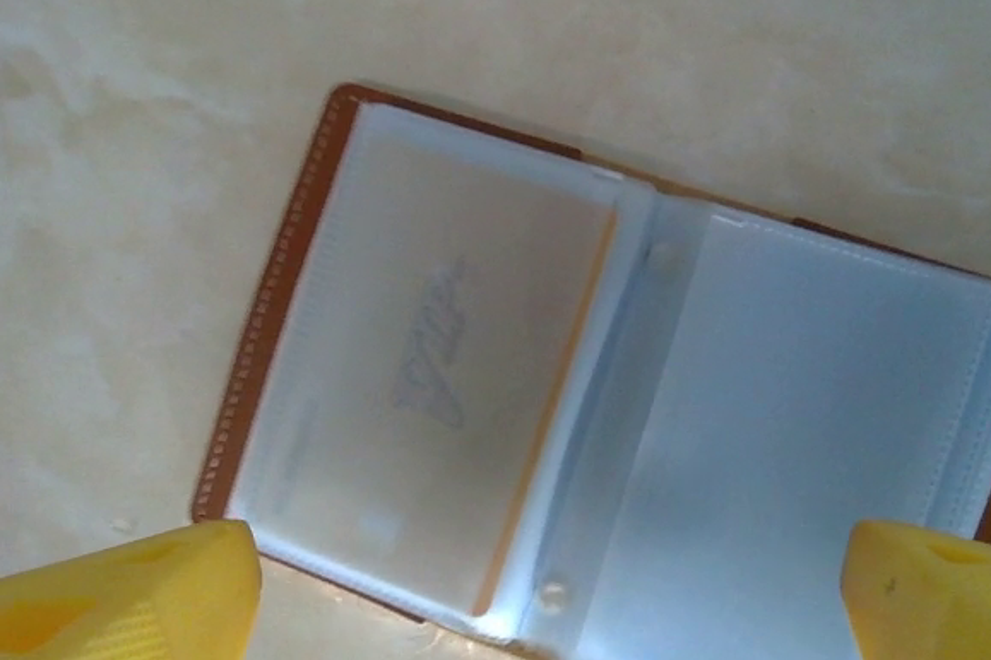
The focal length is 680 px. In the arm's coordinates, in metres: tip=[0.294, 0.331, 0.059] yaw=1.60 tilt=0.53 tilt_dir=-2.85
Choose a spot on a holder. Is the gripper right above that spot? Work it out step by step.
Holder: at (824, 414)
Spot straight below the gripper: (580, 494)
Offset right in the picture ≈ 0.046 m
Offset up in the picture ≈ 0.016 m
Picture right, in the arm's axes = (cos(yaw), sin(yaw)) = (cos(1.60), sin(1.60)) = (-0.029, 1.000)
Picture up, in the arm's axes = (-sin(yaw), cos(yaw)) = (-1.000, -0.029)
Move = offset right * picture right + offset up * picture up = 0.046 * (-0.029, 1.000) + 0.016 * (-1.000, -0.029) = (-0.017, 0.046) m
Target = tip + move = (0.294, 0.331) + (-0.017, 0.046) = (0.277, 0.377) m
Length of the move = sqrt((-0.017)^2 + 0.046^2) = 0.049 m
Lined up (within 0.02 m)? 0.049 >= 0.02, so no
